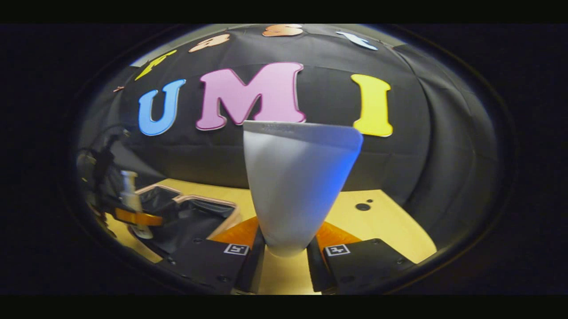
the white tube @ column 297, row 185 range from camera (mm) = 56
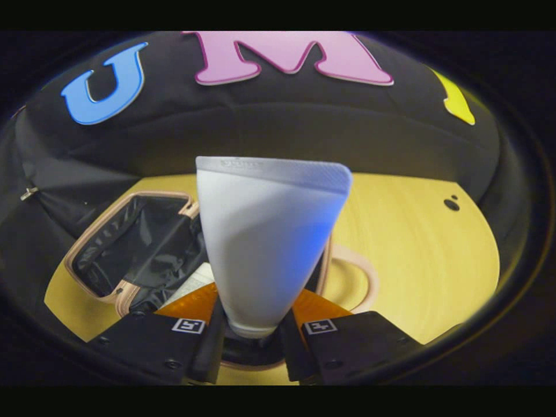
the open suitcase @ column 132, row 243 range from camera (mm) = 280
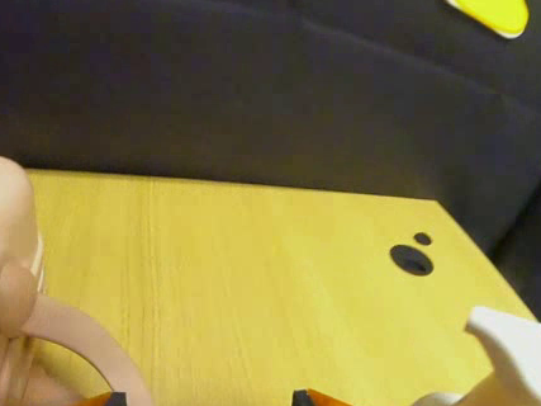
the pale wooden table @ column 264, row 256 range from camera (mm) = 370
